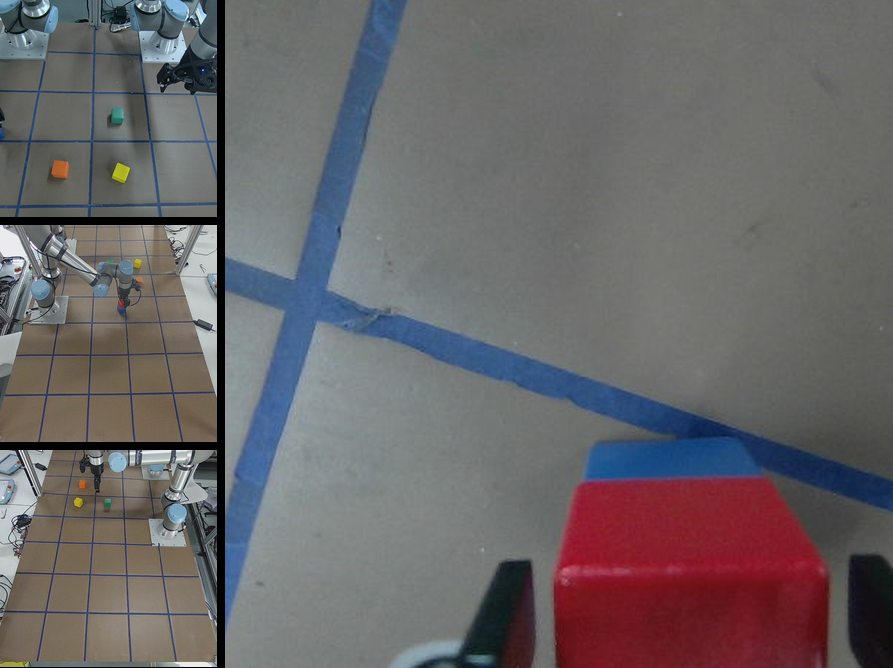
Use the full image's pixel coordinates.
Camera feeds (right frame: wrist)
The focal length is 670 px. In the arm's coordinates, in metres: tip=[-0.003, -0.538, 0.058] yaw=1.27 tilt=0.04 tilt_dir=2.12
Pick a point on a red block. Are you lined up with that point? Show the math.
Red block: at (688, 604)
Spot straight below the gripper: (690, 590)
Gap right in the image: about -0.004 m
Gap up in the image: about 0.012 m (measured in the arm's xy plane; from this camera angle, the point appears below the landing spot)
Image right, in the arm's axes = (cos(yaw), sin(yaw)) = (cos(1.27), sin(1.27)) = (0.296, 0.955)
Image up, in the arm's axes = (-sin(yaw), cos(yaw)) = (-0.955, 0.296)
Move = gap right * image right + gap up * image up = -0.004 * (0.296, 0.955) + 0.012 * (-0.955, 0.296) = (-0.013, 0.000) m
Goal = tip + move = (-0.003, -0.538) + (-0.013, 0.000) = (-0.016, -0.538) m
Distance to move = sqrt((-0.013)^2 + 0.000^2) = 0.013 m
Lined up (within 0.02 m)? 0.013 < 0.02, so yes
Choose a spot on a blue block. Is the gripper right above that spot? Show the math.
Blue block: at (674, 457)
Spot straight below the gripper: (690, 590)
Gap right in the image: about -0.001 m
Gap up in the image: about 0.023 m
Image right, in the arm's axes = (cos(yaw), sin(yaw)) = (cos(1.27), sin(1.27)) = (0.296, 0.955)
Image up, in the arm's axes = (-sin(yaw), cos(yaw)) = (-0.955, 0.296)
Move = gap right * image right + gap up * image up = -0.001 * (0.296, 0.955) + 0.023 * (-0.955, 0.296) = (-0.022, 0.006) m
Goal = tip + move = (-0.003, -0.538) + (-0.022, 0.006) = (-0.025, -0.532) m
Distance to move = sqrt((-0.022)^2 + 0.006^2) = 0.023 m
Lined up (within 0.02 m)? 0.023 >= 0.02, so no
